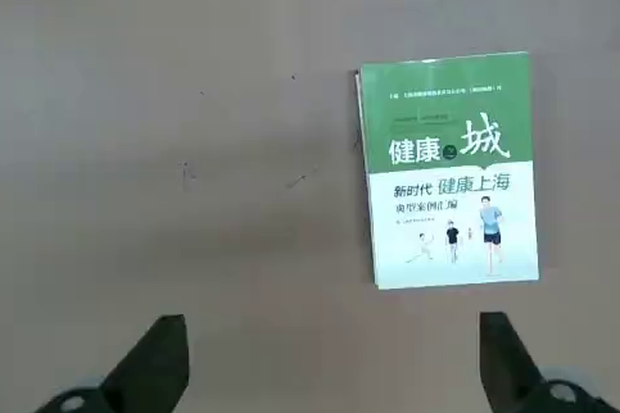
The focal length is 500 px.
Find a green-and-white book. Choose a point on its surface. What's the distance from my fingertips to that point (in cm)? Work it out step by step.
Where the fingertips would meet: at (337, 316), depth ≈ 15.6 cm
Green-and-white book: at (452, 168), depth ≈ 51.9 cm
Ahead = object depth − fingertip depth = 51.9 − 15.6 = 36.3 cm
Right of the fingertips ≈ 10.0 cm
Down from the fingertips ≈ -2.7 cm
Straight-line distance = √(ahead² + right² + down²) = √(36.3² + 10.0² + (-2.7)²) = 37.7 cm
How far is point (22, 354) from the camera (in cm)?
58.0
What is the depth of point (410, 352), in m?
0.581
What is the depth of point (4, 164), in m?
0.559
